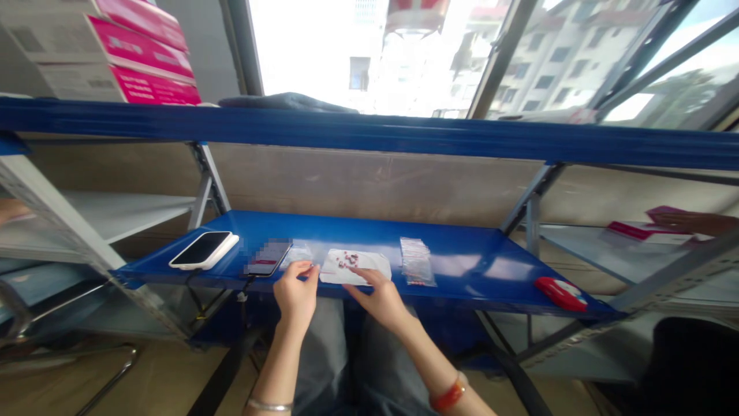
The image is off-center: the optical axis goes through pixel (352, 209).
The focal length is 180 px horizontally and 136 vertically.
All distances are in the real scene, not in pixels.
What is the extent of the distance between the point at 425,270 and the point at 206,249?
625 mm

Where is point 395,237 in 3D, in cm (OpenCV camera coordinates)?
(14.8, 13.0, 63.5)

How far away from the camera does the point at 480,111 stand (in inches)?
26.41

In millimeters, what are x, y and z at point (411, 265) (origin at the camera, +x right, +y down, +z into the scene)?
(149, 190, 469)

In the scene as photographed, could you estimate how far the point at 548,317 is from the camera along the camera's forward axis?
55.6 centimetres

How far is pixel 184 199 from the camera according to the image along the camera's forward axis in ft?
2.158

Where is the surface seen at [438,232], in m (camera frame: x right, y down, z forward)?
(0.326, 0.119, 0.702)

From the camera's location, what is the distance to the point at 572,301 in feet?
1.245

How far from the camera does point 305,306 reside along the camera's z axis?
276 millimetres

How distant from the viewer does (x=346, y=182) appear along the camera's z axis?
101.4cm

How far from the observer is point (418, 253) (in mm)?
512

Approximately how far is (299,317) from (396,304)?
149 mm

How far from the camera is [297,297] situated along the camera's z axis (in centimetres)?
27.9

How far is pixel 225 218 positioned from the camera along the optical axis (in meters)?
0.761
